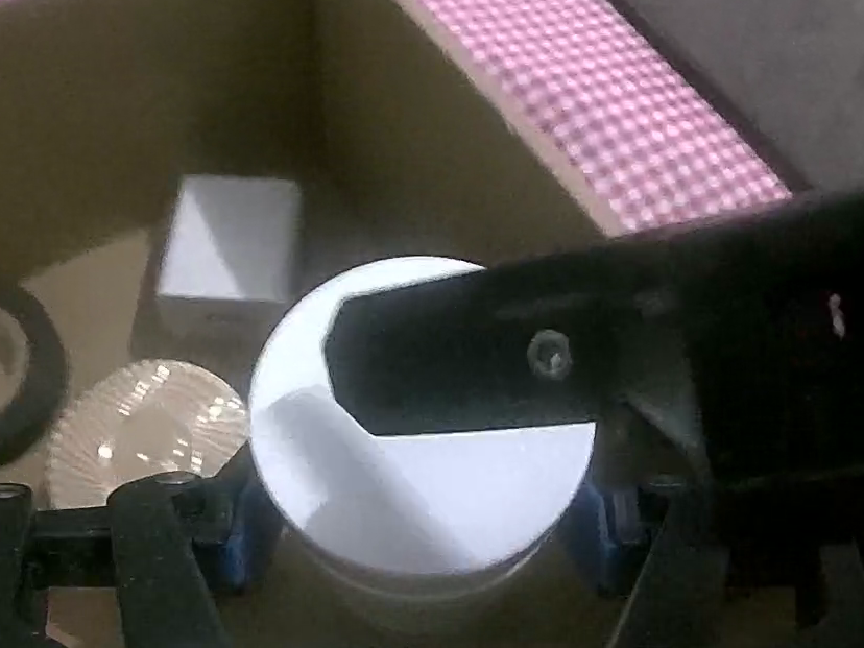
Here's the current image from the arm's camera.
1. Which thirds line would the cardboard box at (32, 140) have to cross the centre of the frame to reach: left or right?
right
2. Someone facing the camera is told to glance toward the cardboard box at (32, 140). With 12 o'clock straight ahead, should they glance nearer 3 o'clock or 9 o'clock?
3 o'clock
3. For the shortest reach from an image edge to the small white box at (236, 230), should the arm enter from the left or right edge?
left
